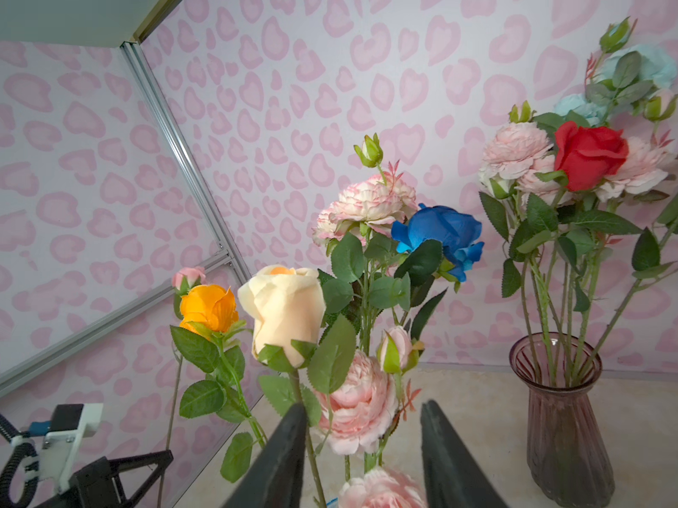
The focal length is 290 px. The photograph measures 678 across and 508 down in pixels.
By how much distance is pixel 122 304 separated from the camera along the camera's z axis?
2.330 ft

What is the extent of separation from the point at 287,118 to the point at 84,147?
46.3 centimetres

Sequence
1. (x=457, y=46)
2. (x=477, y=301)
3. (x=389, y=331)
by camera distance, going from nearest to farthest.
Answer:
1. (x=389, y=331)
2. (x=457, y=46)
3. (x=477, y=301)

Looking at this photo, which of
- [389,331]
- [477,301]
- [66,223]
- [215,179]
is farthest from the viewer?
[215,179]

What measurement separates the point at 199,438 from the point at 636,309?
40.72 inches

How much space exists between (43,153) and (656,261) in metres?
1.026

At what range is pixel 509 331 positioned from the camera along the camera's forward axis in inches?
23.28

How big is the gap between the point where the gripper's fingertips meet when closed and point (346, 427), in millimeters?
113

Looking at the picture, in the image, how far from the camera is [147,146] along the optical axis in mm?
798

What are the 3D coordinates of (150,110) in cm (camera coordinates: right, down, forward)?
(-50.4, -36.3, 81.4)

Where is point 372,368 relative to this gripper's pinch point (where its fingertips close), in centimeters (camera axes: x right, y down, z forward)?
(1.9, 2.8, 11.3)

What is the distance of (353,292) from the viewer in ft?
0.899

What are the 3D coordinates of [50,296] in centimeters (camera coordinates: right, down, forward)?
(-57.7, 8.1, 62.1)

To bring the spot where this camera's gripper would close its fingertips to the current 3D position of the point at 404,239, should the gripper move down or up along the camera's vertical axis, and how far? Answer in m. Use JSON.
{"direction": "up", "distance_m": 0.062}

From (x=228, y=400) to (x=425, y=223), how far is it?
25.6 centimetres

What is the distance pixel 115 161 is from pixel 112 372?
46.5 cm

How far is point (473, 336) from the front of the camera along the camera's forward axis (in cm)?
64.1

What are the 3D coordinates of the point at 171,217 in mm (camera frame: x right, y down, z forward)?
(-455, -93, 822)

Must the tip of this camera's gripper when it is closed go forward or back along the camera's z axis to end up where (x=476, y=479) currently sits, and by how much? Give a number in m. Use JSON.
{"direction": "back", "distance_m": 0.035}

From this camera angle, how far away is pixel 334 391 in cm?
19.1

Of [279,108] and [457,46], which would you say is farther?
[279,108]

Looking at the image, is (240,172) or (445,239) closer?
(445,239)

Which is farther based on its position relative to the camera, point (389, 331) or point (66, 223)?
point (66, 223)

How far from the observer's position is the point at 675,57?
0.336 meters

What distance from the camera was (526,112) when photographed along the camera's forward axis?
0.358 metres

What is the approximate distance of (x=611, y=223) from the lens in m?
0.259

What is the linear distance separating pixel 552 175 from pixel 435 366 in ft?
1.800
